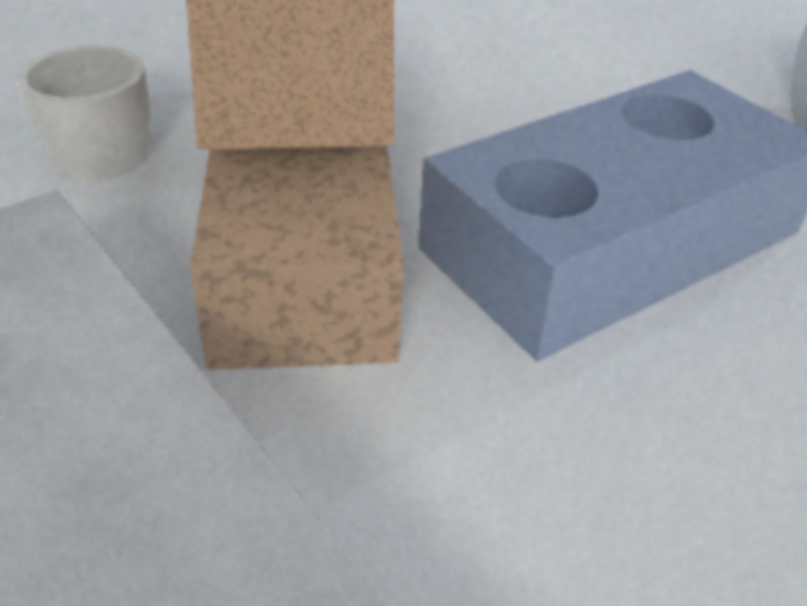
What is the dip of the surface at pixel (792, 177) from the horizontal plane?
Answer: around 89 deg
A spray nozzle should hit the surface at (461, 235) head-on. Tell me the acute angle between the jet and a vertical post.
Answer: around 90 deg
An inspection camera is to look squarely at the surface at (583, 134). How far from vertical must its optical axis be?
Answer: around 0 deg
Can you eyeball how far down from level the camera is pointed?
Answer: around 42 deg
